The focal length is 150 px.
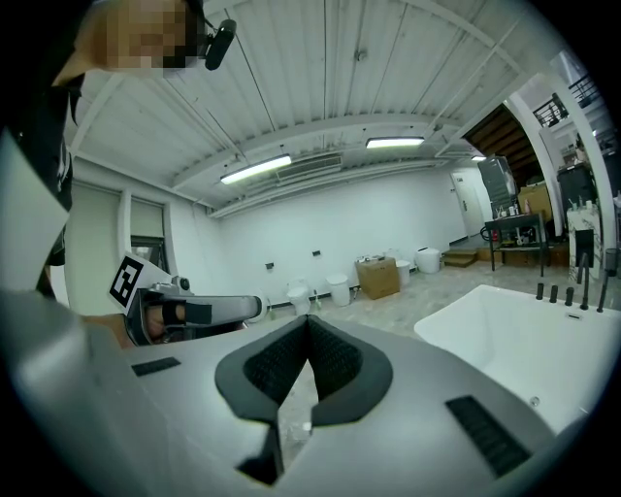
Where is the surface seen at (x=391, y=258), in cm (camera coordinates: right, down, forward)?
(148.3, 22.9, 245.9)

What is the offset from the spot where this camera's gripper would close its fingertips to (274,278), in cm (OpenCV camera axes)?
(-82.5, 69.4, 322.2)

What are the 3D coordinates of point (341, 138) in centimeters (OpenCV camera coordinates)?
(53.9, -185.9, 217.1)

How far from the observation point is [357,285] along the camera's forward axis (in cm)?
320.2

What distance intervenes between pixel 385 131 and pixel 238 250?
4.025 m

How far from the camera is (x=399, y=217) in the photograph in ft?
10.358

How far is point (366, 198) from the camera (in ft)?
10.585

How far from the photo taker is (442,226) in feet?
10.066

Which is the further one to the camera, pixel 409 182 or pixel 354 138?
pixel 409 182

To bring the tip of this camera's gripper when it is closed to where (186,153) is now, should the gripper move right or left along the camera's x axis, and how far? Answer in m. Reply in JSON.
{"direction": "left", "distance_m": 1.749}

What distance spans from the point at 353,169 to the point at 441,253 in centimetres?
306.9

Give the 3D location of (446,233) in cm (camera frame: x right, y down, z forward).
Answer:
(363.8, -33.6, 305.5)

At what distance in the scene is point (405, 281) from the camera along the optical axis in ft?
8.497

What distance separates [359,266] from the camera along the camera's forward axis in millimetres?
2893

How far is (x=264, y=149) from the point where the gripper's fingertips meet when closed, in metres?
2.280

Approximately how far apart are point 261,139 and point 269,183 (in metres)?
1.265

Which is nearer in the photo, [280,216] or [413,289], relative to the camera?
[413,289]

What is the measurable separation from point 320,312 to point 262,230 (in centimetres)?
221.5

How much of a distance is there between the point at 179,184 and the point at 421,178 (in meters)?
5.287

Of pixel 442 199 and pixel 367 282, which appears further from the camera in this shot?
pixel 442 199

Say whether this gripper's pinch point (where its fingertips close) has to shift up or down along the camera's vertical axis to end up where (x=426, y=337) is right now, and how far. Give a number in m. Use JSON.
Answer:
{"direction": "down", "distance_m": 0.422}

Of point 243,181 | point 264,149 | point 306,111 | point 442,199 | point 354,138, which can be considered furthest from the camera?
point 442,199

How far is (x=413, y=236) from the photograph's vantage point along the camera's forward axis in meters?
3.118

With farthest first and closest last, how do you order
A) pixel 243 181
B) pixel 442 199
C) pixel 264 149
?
pixel 442 199 → pixel 243 181 → pixel 264 149

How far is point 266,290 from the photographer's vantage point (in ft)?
10.920

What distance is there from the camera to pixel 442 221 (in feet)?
10.079

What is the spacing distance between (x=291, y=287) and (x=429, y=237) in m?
3.547
